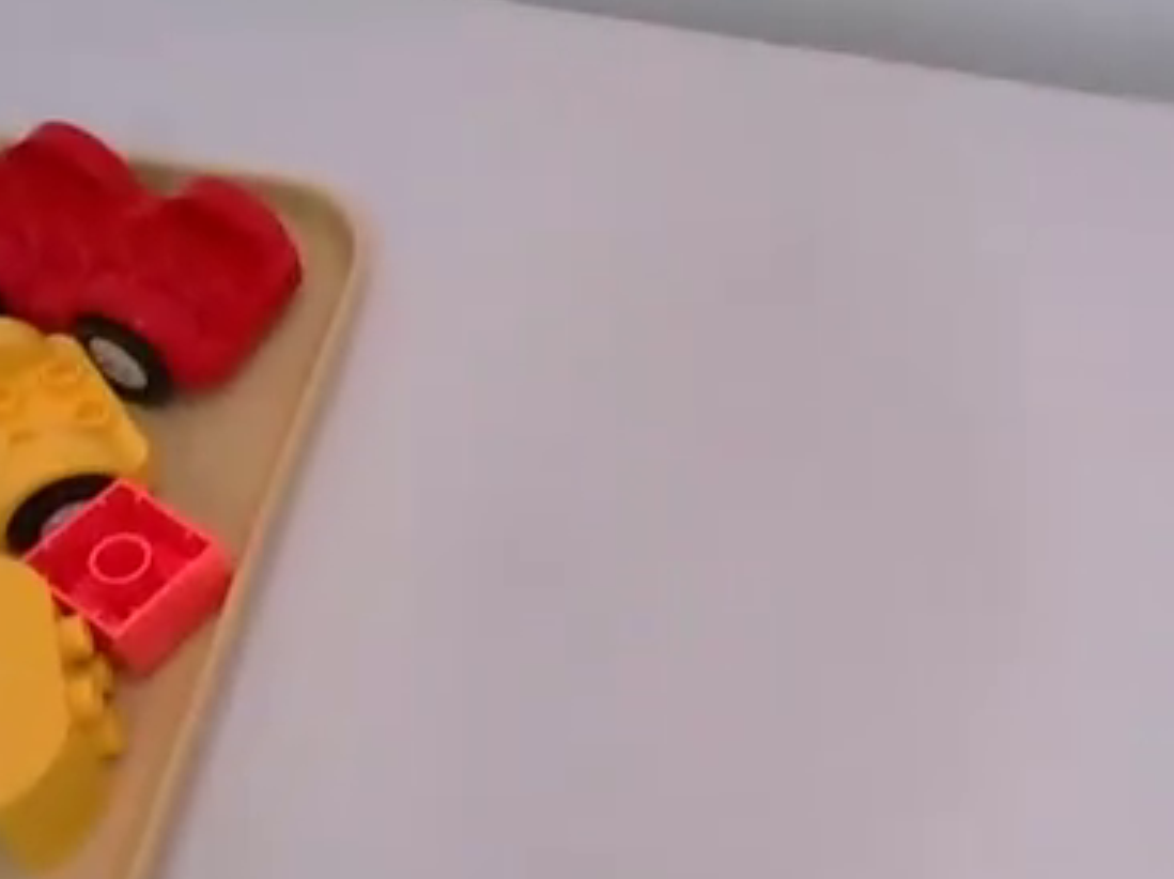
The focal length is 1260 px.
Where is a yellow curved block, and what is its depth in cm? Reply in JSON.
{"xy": [30, 704], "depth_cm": 25.2}
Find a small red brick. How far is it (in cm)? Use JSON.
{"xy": [126, 575], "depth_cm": 28.9}
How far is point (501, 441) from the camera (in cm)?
34.1
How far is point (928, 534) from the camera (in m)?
0.339
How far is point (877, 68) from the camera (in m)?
0.446
